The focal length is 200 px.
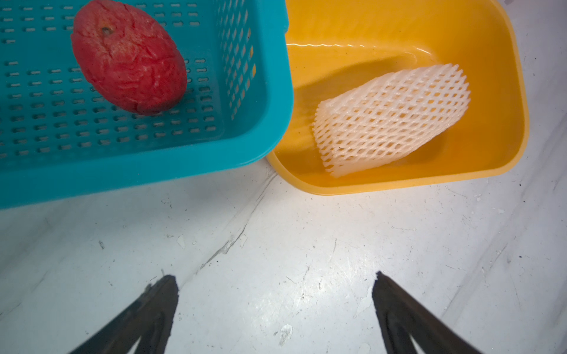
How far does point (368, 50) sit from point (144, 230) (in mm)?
288

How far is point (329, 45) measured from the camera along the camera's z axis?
21.6 cm

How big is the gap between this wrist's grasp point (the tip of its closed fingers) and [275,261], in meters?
0.105

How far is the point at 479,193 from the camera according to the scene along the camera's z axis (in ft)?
0.799

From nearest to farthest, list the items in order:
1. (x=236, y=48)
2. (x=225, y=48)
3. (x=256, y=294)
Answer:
(x=236, y=48), (x=225, y=48), (x=256, y=294)

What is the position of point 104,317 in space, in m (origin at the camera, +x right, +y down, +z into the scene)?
(-0.147, 0.114, 0.168)

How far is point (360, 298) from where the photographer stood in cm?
20.7

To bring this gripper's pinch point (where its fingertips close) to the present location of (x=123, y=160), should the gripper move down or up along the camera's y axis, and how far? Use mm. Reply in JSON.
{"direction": "up", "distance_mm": 56}

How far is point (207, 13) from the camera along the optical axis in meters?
0.197

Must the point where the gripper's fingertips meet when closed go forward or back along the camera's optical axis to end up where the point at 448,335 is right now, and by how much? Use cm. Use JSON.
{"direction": "back", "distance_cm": 3.2}

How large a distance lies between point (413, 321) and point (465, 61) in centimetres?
26.6

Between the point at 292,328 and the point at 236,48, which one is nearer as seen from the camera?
the point at 236,48

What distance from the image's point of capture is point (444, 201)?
9.21 inches

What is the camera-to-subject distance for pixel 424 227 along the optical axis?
22.7 cm

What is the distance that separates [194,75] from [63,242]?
176 millimetres

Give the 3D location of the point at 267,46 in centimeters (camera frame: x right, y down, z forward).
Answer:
(-0.6, -6.0, 10.0)

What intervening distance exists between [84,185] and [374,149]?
19.9cm

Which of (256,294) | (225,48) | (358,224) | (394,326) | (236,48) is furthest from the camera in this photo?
(358,224)

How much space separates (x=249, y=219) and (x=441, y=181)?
0.165m

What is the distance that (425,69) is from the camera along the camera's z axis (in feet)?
0.596

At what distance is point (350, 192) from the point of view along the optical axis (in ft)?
0.472

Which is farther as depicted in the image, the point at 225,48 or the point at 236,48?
the point at 225,48

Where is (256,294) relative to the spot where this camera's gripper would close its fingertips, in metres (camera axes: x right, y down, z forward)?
(-0.021, 0.057, 0.095)

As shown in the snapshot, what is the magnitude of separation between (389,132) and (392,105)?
0.022 meters

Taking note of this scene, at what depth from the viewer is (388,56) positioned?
9.08 inches

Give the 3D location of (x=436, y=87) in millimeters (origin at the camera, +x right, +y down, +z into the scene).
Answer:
(135, -70, 171)

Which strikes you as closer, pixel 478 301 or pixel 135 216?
pixel 135 216
